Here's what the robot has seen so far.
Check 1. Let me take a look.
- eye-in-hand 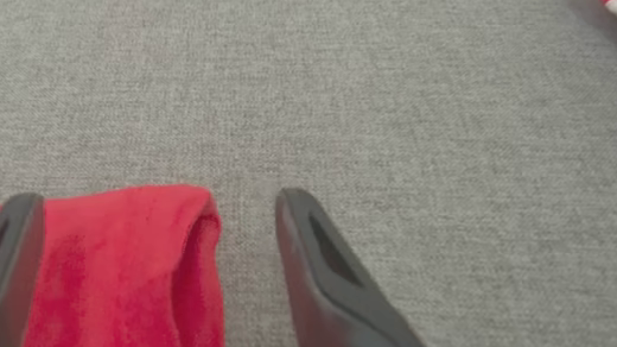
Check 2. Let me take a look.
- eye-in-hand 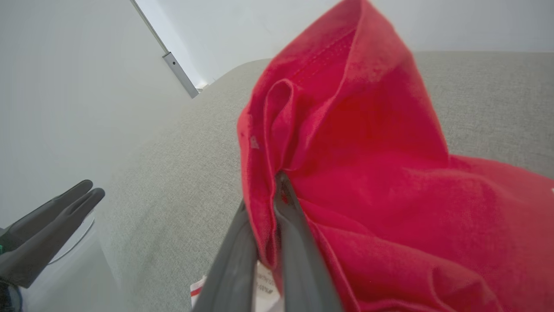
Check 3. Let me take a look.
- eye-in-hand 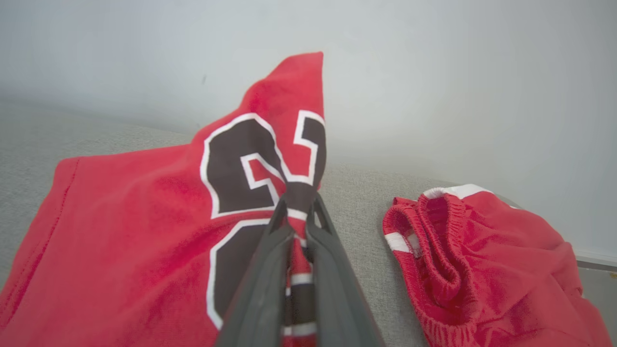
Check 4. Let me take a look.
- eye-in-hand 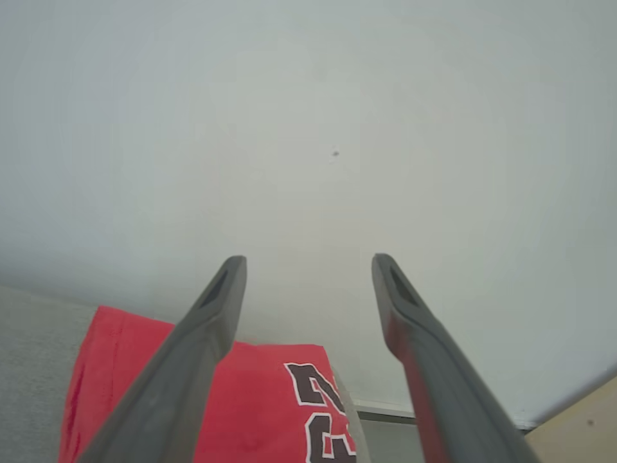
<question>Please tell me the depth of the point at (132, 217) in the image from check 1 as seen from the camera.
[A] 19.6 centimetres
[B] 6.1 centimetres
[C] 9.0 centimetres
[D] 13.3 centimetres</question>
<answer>D</answer>
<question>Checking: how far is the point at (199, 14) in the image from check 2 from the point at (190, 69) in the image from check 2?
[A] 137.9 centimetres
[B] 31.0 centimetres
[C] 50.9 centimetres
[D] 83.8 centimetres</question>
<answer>B</answer>
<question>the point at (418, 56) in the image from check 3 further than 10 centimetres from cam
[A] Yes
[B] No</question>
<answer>A</answer>
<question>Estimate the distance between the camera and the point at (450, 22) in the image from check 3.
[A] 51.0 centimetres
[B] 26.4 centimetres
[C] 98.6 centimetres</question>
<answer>B</answer>
